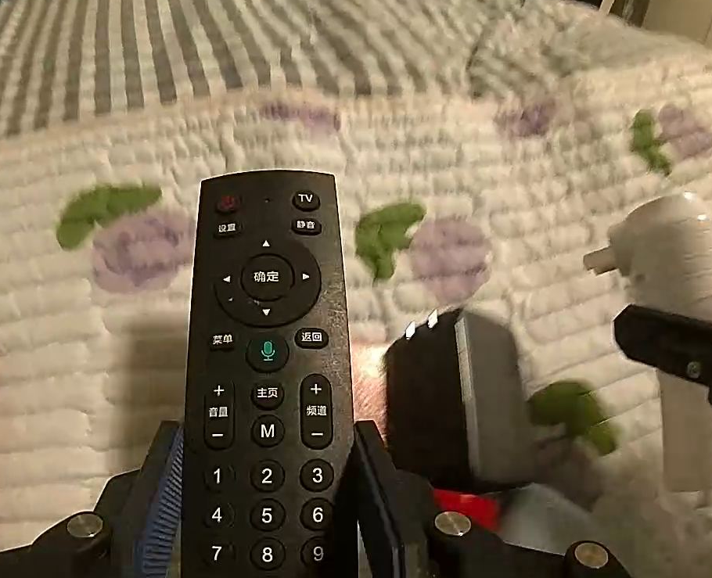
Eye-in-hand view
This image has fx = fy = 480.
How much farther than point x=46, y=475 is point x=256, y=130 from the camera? 8.2 centimetres
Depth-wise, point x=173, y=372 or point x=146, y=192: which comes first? point x=173, y=372
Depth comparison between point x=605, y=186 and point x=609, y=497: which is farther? point x=605, y=186
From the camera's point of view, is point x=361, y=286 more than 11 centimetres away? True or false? true
